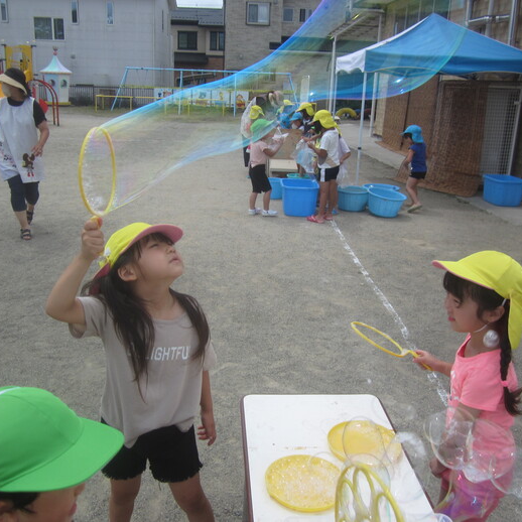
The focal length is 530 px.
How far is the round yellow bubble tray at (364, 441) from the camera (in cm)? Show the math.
Opposite edges: (327, 442), (401, 445)
Real size ~ 25.3 cm
Apparent size = sqrt((401 - 327)**2 + (445 - 442)**2) = 74 px
Depth = focal length * real size / apparent size = 530 * 25.3 / 74 = 181.2 cm
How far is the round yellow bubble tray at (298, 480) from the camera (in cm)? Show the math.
Opposite edges: (264, 475), (340, 475)
Real size ~ 25.8 cm
Apparent size = 340 - 264 = 76 px
Depth = focal length * real size / apparent size = 530 * 25.8 / 76 = 179.9 cm
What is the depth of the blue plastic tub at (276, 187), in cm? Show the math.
Opposite edges: (275, 177), (276, 199)
Real size ~ 40.9 cm
Apparent size = sqrt((276 - 275)**2 + (199 - 177)**2) = 22 px
Depth = focal length * real size / apparent size = 530 * 40.9 / 22 = 985.3 cm
